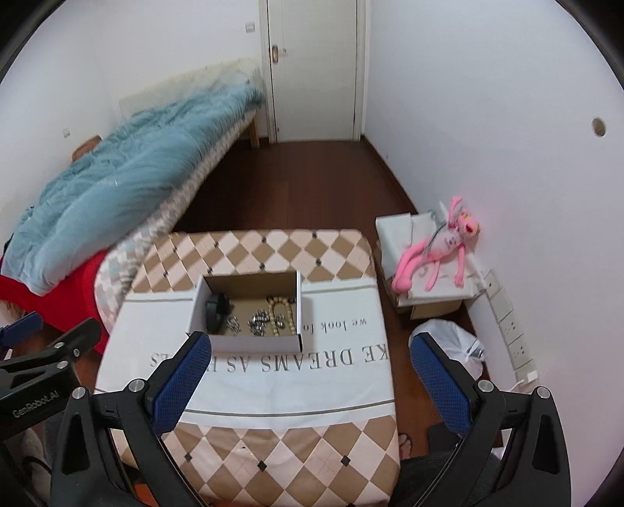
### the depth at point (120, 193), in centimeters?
approximately 51.4 cm

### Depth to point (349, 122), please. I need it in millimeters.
approximately 2089 mm

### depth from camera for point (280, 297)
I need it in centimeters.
approximately 45.0 cm

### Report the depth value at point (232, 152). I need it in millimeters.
approximately 2107 mm

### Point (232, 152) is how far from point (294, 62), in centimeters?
approximately 107.9 cm

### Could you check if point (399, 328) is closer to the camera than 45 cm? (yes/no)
no

